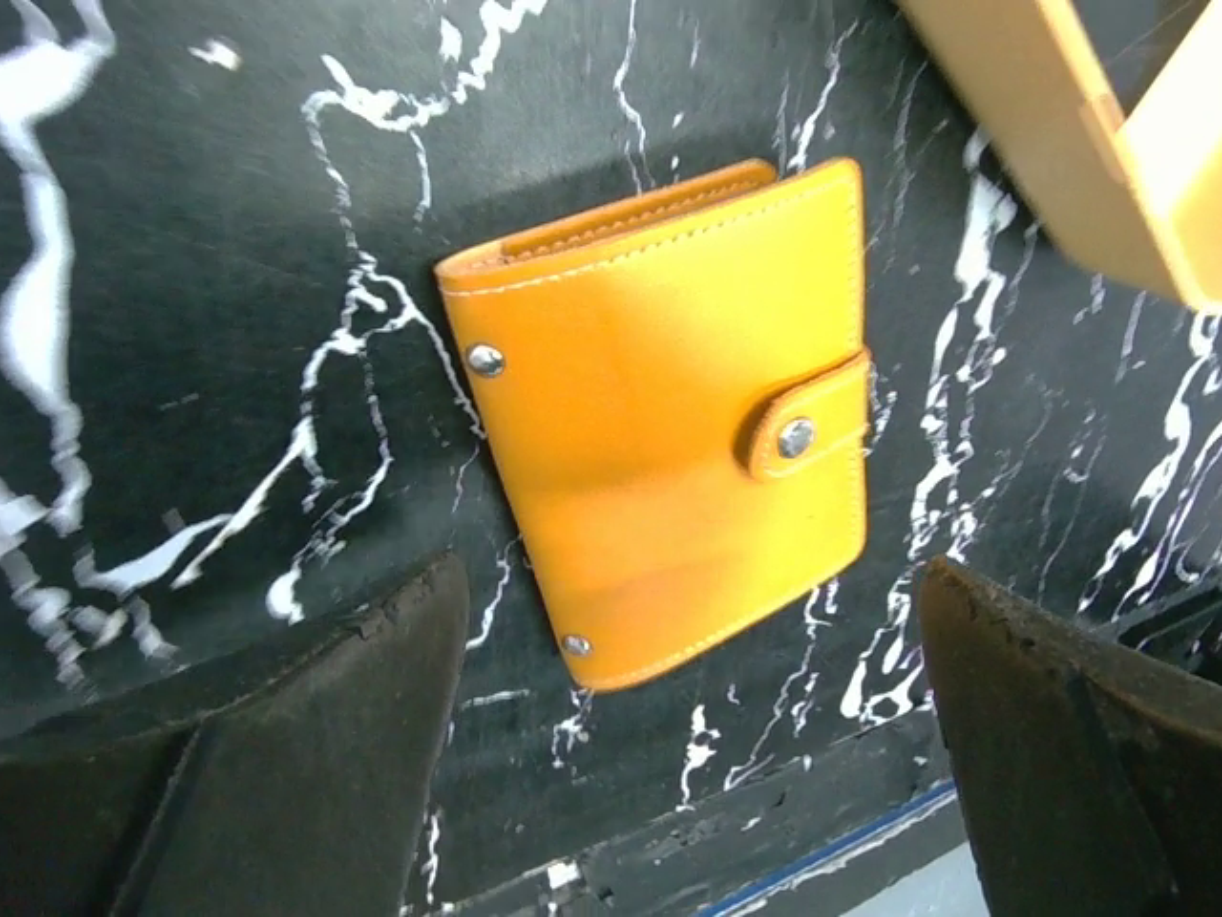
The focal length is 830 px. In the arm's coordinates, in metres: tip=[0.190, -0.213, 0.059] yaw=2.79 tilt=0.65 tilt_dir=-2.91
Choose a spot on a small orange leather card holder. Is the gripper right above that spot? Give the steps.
Small orange leather card holder: pixel (659, 316)
Spot straight below the gripper: (632, 508)
Gap right in the picture: about 0.007 m
Gap up in the picture: about 0.040 m
Picture right, in the arm's axes = (cos(yaw), sin(yaw)) = (cos(2.79), sin(2.79)) = (-0.939, 0.344)
Picture up, in the arm's axes = (-sin(yaw), cos(yaw)) = (-0.344, -0.939)
Move = gap right * picture right + gap up * picture up = 0.007 * (-0.939, 0.344) + 0.040 * (-0.344, -0.939) = (-0.020, -0.035) m
Target = tip + move = (0.190, -0.213) + (-0.020, -0.035) = (0.170, -0.248) m
Length of the move = sqrt((-0.020)^2 + (-0.035)^2) = 0.040 m
Lined up (within 0.02 m)? 0.040 >= 0.02, so no
